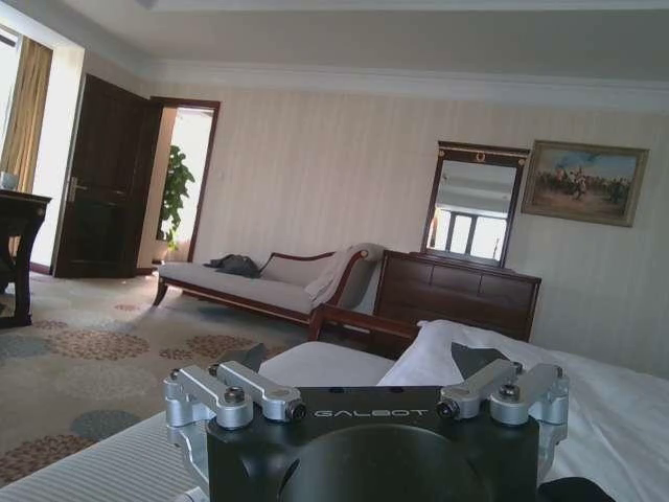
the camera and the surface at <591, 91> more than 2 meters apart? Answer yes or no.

yes

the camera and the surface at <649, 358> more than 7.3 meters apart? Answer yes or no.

no

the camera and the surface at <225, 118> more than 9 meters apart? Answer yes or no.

no

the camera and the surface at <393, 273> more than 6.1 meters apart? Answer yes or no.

no

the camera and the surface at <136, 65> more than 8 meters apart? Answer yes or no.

no

